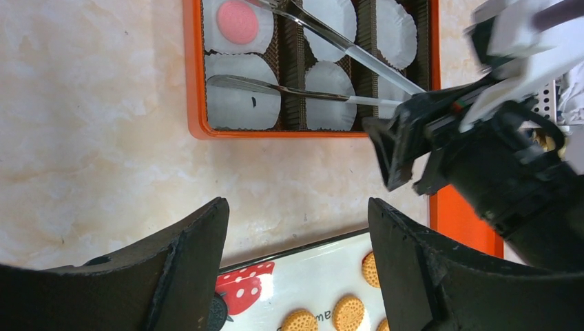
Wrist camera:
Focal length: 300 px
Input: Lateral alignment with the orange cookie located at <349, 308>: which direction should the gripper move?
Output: Right
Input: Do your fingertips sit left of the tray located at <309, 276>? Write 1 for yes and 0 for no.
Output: 1
